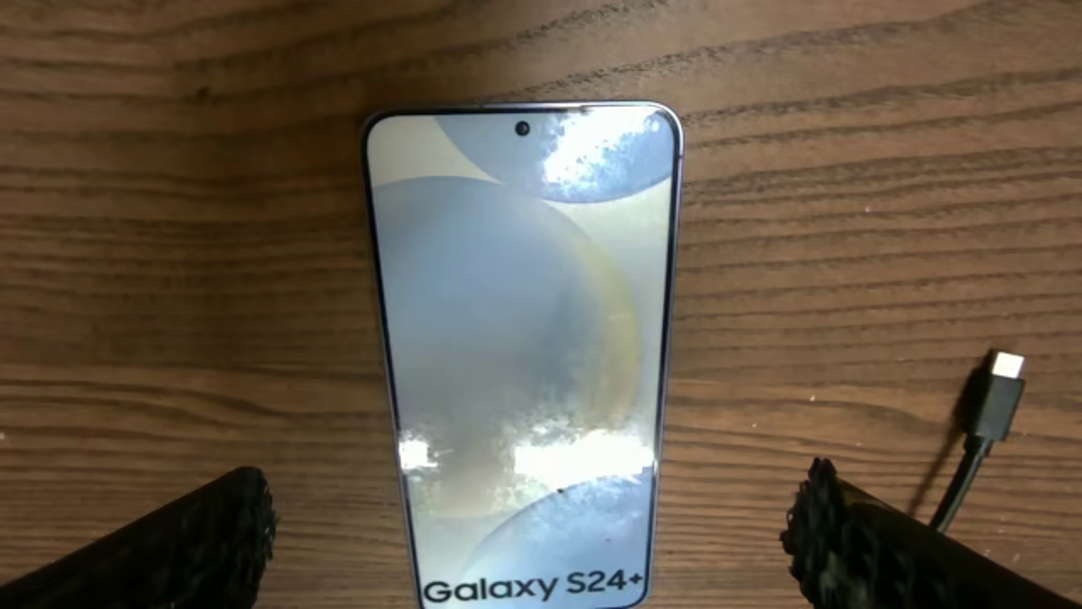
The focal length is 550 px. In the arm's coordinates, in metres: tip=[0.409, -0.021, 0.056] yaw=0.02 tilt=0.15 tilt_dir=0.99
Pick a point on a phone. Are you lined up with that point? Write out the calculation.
Phone: at (524, 192)
Going straight down, the gripper lands at: (519, 352)
Gap right in the picture ≈ 0.002 m
Gap up in the picture ≈ 0.045 m
Picture right, in the arm's axes = (cos(yaw), sin(yaw)) = (cos(0.02), sin(0.02)) = (1.000, 0.020)
Picture up, in the arm's axes = (-sin(yaw), cos(yaw)) = (-0.020, 1.000)
Move = gap right × picture right + gap up × picture up = 0.002 × (1.000, 0.020) + 0.045 × (-0.020, 1.000) = (0.001, 0.045) m
Goal = tip + move = (0.409, -0.021) + (0.001, 0.045) = (0.410, 0.024) m
Distance to move = √(0.001² + 0.045²) = 0.045 m
Lined up (within 0.02 m)? 0.045 ≥ 0.02, so no
